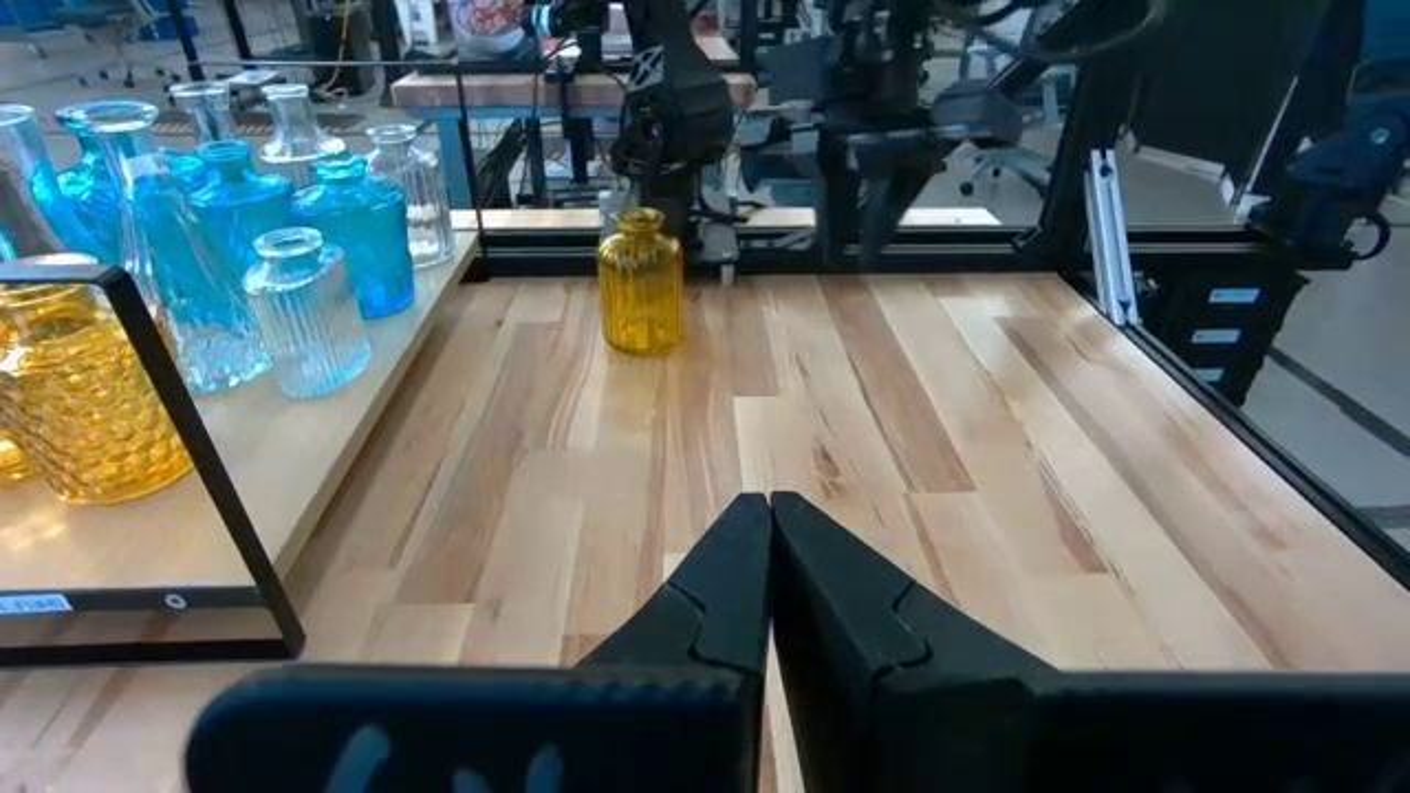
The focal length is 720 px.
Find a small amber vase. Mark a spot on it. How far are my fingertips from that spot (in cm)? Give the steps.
Where the fingertips would meet: pixel (775, 527), depth ≈ 11.0 cm
Small amber vase: pixel (640, 254), depth ≈ 50.2 cm
Ahead = object depth - fingertip depth = 50.2 - 11.0 = 39.2 cm
Right of the fingertips ≈ -5.9 cm
Down from the fingertips ≈ -12.3 cm
Distance = sqrt(ahead^2 + right^2 + down^2) = sqrt(39.2^2 + (-5.9)^2 + (-12.3)^2) = 41.5 cm
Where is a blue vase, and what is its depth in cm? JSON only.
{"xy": [349, 205], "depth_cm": 44.0}
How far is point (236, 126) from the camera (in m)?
0.522
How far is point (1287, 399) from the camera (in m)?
1.962
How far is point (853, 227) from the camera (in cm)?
47.9
